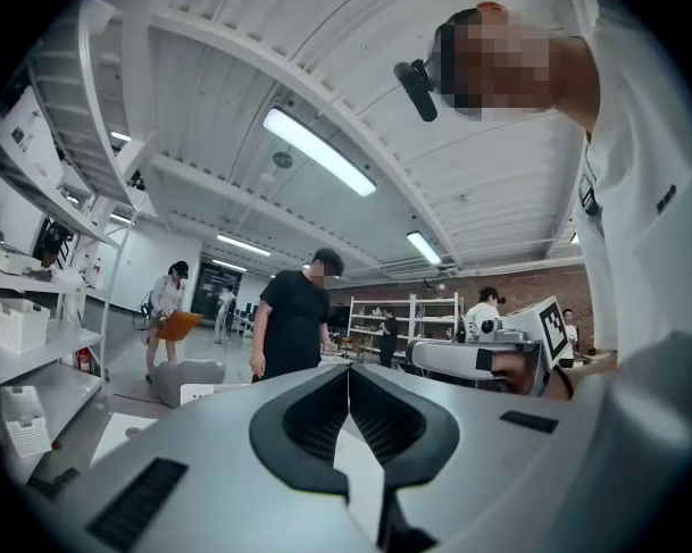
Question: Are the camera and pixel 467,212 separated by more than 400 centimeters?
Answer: no

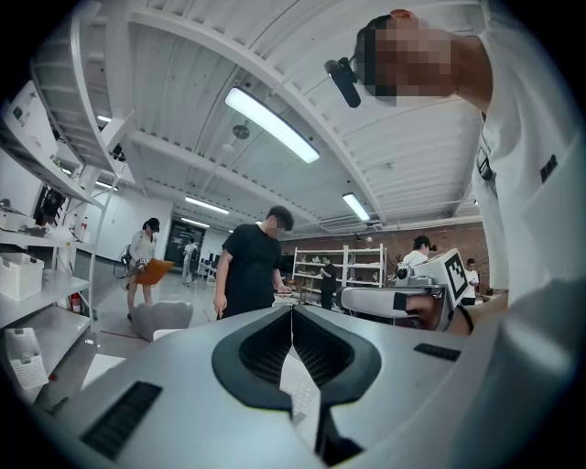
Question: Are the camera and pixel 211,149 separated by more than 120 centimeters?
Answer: yes

